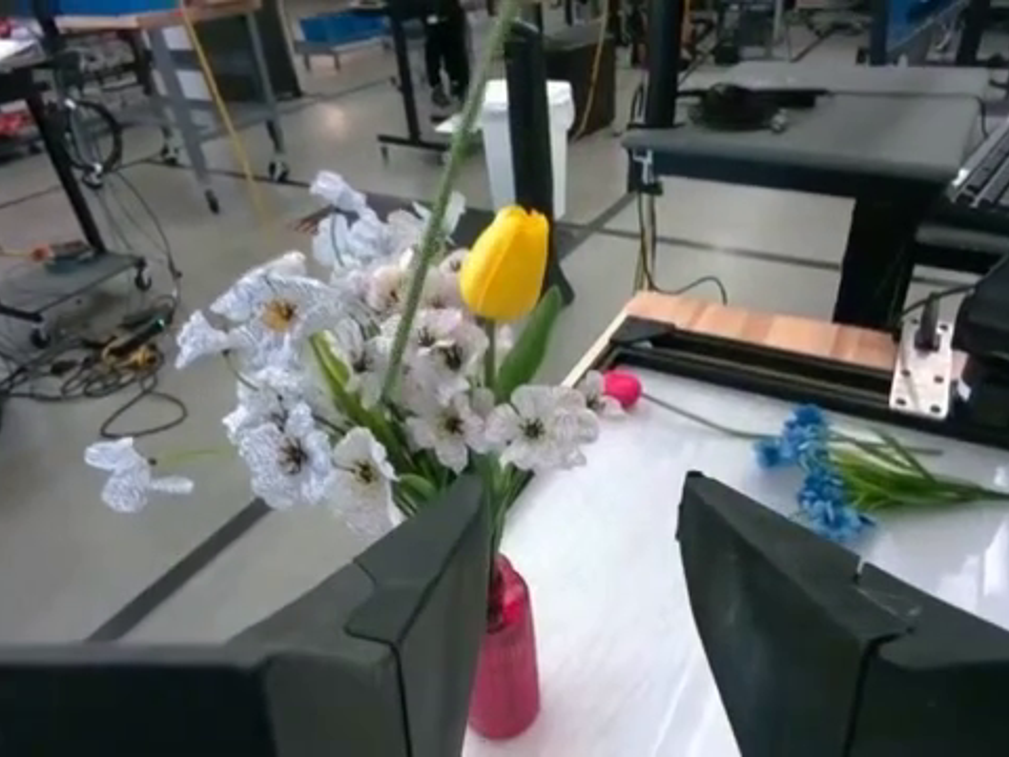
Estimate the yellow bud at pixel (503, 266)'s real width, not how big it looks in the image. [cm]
3.2 cm
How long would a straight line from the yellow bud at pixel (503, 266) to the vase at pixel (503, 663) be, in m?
0.254 m
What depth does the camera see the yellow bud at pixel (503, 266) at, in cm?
26.4 cm
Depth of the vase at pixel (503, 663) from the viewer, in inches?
15.9 in
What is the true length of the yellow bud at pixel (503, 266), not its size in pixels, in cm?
4.6 cm
